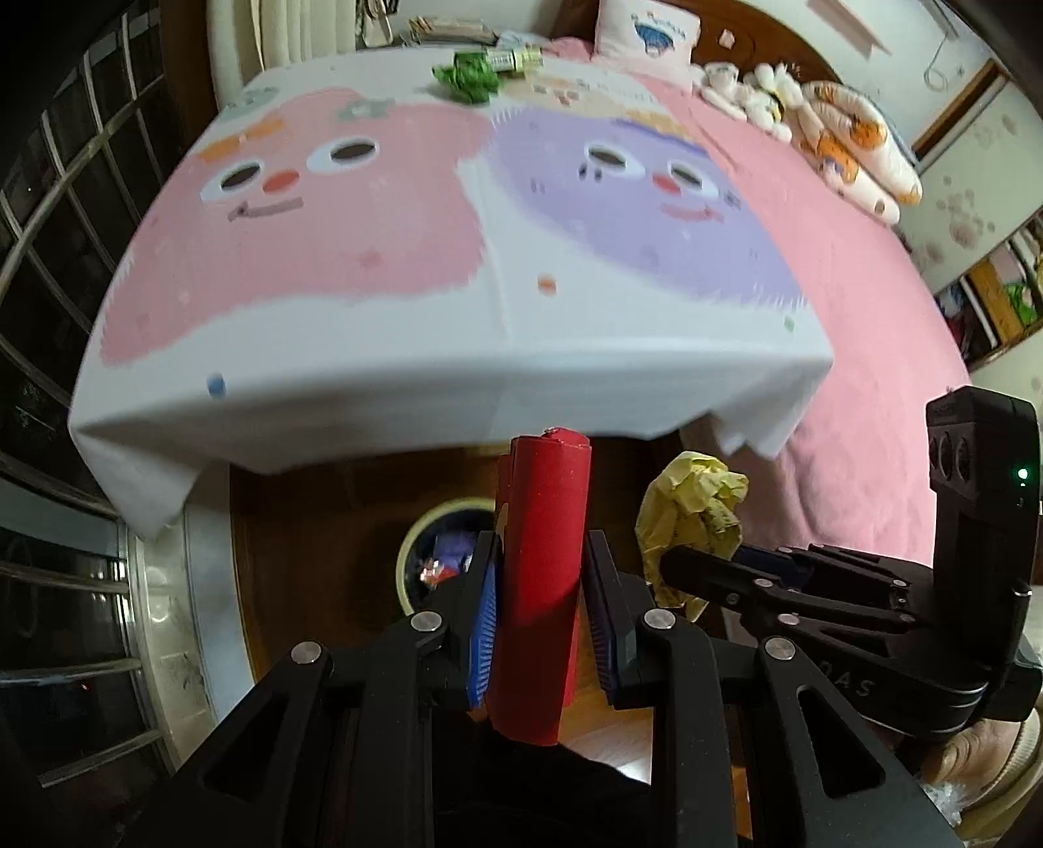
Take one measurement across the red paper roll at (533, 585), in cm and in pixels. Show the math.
True size ≈ 2.1 cm
Edge pixels: (498, 583), (579, 589)
Apparent size = √((579 − 498)² + (589 − 583)²) = 81 px
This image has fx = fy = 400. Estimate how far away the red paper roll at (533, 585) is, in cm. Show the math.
Distance = focal length × true size / apparent size = 400 × 2.1 / 81 = 10.4 cm
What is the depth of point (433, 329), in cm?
22.6
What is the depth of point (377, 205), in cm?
25.1
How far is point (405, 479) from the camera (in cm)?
86.1
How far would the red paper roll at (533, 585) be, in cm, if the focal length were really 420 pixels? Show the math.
Distance = focal length × true size / apparent size = 420 × 2.1 / 81 = 10.9 cm
